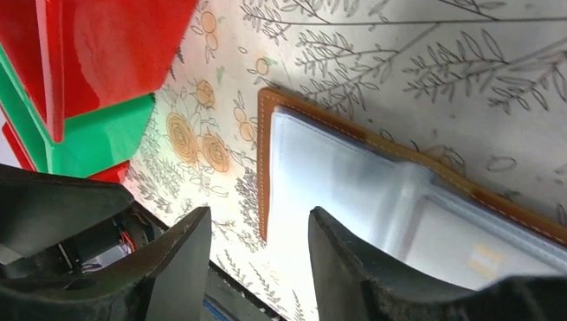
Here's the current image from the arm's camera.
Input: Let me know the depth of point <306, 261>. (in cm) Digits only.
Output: 21.6
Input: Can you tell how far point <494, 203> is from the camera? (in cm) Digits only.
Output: 12.3
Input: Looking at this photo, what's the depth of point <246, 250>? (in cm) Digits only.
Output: 26.4
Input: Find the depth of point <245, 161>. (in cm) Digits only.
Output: 22.1
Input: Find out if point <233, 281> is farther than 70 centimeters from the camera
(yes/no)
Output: no
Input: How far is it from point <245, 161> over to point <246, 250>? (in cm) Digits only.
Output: 7.7
